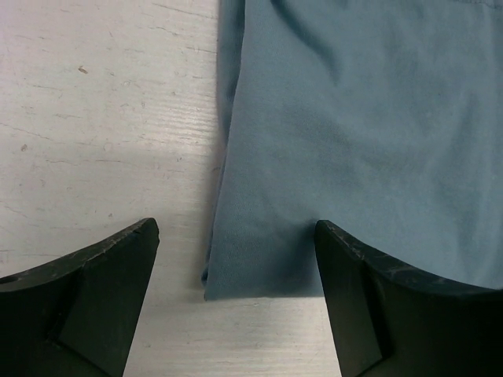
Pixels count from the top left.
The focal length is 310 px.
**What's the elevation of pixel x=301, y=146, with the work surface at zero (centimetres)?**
2.0 cm.

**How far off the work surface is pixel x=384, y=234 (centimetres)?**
1.6 cm.

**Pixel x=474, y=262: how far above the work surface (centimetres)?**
1.7 cm.

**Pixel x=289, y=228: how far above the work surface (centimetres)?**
2.1 cm.

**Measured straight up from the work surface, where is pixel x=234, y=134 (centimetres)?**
2.1 cm.

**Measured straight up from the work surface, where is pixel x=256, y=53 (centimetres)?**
1.6 cm.

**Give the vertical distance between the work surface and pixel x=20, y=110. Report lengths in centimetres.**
0.0 cm.

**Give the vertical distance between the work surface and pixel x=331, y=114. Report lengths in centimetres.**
2.0 cm.

